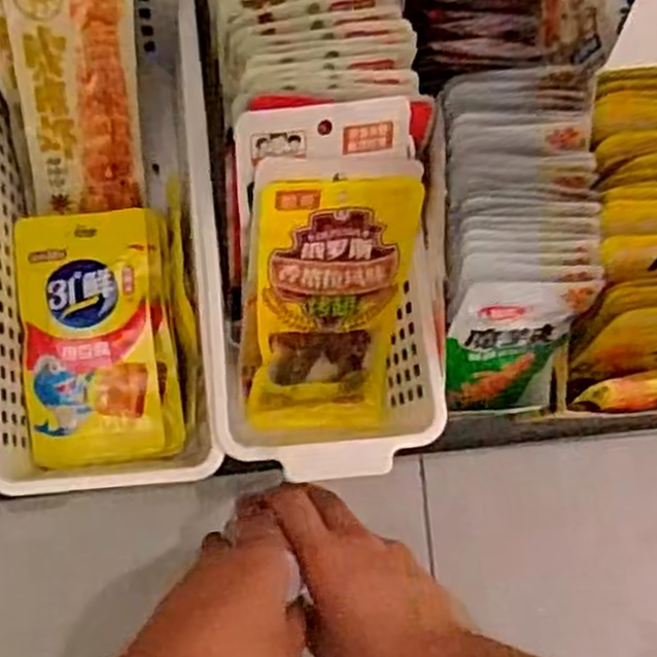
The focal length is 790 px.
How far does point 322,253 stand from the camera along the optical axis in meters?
0.444

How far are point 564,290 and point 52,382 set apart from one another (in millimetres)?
288

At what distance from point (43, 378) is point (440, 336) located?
0.230 metres

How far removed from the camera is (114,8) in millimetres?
453

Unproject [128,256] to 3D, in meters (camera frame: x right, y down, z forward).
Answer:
(-0.117, -0.041, 0.463)

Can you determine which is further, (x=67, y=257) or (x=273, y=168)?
(x=67, y=257)

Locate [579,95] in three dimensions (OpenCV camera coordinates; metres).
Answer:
(0.122, -0.113, 0.415)

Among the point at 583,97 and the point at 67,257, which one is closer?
the point at 583,97

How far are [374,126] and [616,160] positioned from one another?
0.121 meters

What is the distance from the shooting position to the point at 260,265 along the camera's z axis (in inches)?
17.35

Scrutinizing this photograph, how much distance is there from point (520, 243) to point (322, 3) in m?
0.155

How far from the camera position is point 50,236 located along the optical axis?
0.471 meters

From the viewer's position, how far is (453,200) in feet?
1.361

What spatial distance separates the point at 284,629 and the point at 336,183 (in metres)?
0.226

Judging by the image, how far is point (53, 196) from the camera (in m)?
0.495

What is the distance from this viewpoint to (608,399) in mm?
449

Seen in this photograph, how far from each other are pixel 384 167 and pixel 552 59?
0.128m

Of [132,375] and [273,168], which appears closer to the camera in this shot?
[273,168]

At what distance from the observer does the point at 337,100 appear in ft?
1.342

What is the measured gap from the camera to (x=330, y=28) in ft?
1.346

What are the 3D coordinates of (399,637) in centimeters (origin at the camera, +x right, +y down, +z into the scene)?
(3.2, 14.3, 35.5)
